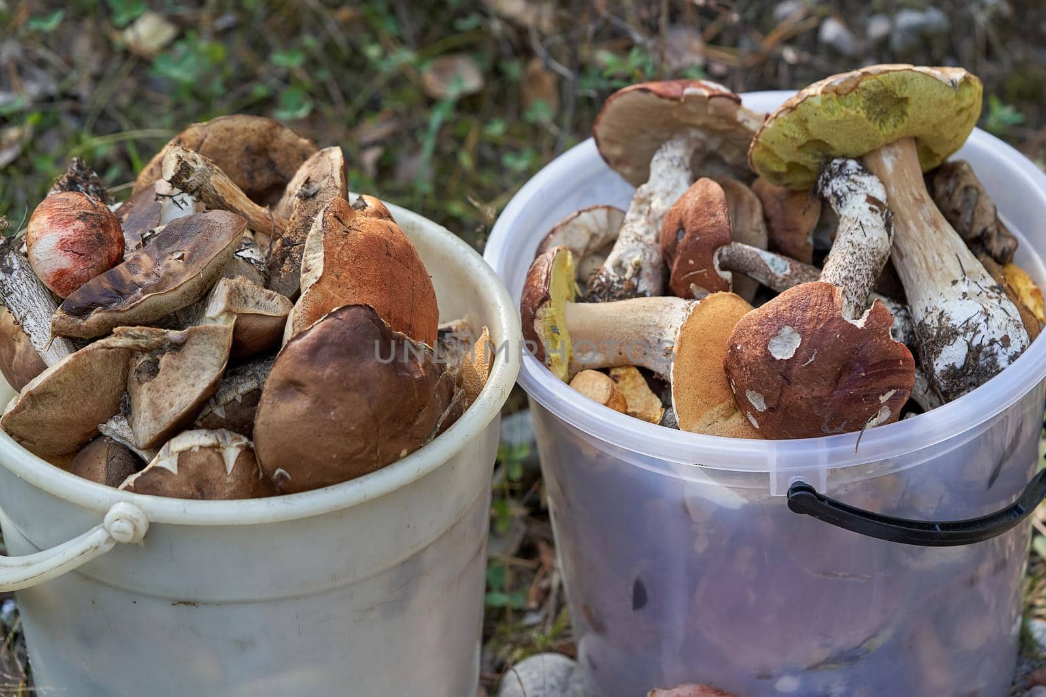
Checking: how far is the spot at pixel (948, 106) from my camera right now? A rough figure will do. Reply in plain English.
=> In this image, the depth of the spot at pixel (948, 106) is roughly 70 centimetres.
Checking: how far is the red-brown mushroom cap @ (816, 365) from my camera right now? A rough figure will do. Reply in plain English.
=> In this image, the depth of the red-brown mushroom cap @ (816, 365) is roughly 62 centimetres.
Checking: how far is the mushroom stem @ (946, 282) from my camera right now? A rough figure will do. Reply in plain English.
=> In this image, the depth of the mushroom stem @ (946, 282) is roughly 70 centimetres.
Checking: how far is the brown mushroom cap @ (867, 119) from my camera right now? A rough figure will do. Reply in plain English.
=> In this image, the depth of the brown mushroom cap @ (867, 119) is roughly 70 centimetres.
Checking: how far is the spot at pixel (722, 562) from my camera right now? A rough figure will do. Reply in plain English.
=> In this image, the depth of the spot at pixel (722, 562) is roughly 69 centimetres.
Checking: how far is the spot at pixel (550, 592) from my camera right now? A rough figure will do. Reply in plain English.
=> In this image, the depth of the spot at pixel (550, 592) is roughly 89 centimetres.
